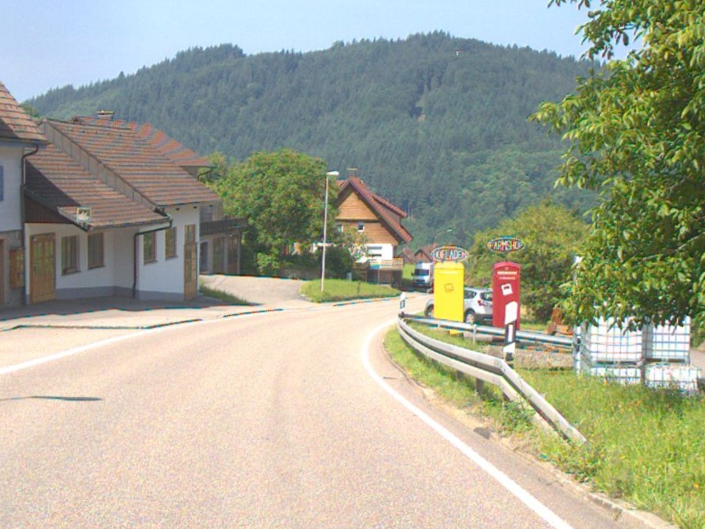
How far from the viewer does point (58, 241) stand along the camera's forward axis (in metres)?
56.1

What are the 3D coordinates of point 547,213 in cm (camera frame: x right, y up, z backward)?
(1024, 255, -7298)

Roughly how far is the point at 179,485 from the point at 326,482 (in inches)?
45.3

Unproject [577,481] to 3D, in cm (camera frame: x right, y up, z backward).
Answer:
(174, -160, -1077)

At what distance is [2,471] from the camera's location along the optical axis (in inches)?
413

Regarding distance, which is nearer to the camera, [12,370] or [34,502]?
[34,502]

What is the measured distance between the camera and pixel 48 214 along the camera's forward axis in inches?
2057

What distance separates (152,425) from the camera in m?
14.0

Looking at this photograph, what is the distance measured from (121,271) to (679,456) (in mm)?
55153

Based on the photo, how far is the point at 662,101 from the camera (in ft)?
44.5

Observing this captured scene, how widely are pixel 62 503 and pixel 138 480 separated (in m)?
1.20

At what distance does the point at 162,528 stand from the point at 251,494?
151cm

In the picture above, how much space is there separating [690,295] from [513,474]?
13.1ft

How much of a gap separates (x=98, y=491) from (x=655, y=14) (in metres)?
7.02

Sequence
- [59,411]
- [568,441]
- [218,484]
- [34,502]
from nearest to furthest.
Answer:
[34,502] → [218,484] → [568,441] → [59,411]

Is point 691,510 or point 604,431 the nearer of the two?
point 691,510

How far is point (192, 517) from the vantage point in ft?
28.6

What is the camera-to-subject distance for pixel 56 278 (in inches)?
2206

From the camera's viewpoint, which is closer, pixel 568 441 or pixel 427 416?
pixel 568 441

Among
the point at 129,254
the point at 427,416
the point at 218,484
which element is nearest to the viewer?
the point at 218,484

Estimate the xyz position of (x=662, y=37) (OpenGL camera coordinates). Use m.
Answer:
(2.90, 2.03, -13.11)

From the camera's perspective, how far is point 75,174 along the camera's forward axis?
198 feet

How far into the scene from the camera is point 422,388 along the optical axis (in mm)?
20637
